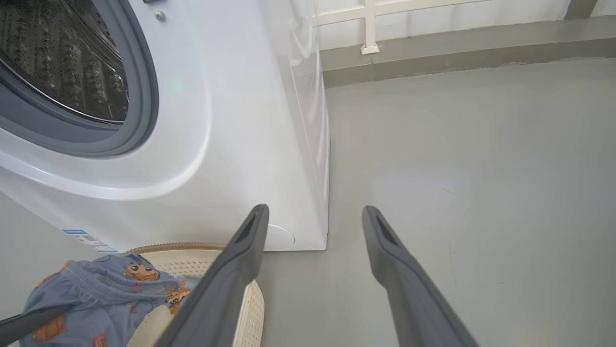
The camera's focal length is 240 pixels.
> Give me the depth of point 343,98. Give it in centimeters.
89.9 cm
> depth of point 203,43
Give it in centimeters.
20.3 cm
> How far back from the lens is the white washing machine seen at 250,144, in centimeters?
28.0 cm
